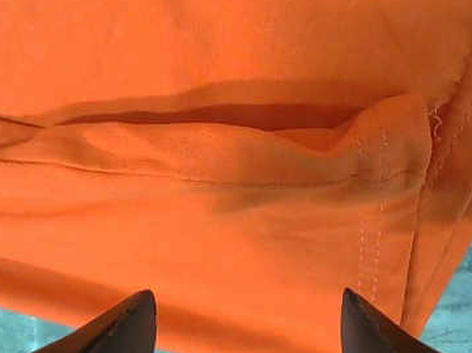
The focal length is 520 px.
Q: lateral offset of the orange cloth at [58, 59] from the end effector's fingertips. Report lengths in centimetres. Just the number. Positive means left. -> 5.8
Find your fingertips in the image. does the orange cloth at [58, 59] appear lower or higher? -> higher
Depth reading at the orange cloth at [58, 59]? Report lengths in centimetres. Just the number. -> 15.6
